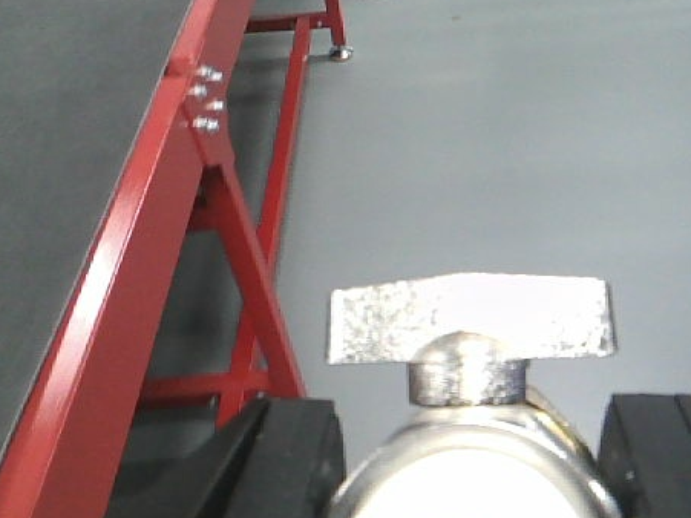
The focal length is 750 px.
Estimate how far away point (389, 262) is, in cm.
164.7
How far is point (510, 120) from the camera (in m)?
2.02
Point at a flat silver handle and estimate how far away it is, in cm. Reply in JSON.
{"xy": [471, 321], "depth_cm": 14.7}
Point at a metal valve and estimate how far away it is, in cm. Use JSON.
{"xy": [471, 508], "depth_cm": 10.3}
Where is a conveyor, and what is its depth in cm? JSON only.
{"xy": [78, 78], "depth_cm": 87.5}
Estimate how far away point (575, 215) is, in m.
1.73
